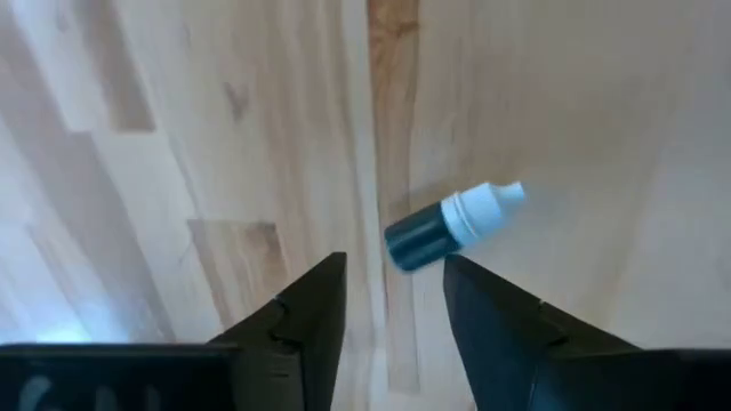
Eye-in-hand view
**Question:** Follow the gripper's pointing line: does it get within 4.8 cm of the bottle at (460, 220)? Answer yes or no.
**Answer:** Yes

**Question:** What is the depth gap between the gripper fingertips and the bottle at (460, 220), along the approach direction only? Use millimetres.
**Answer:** 22

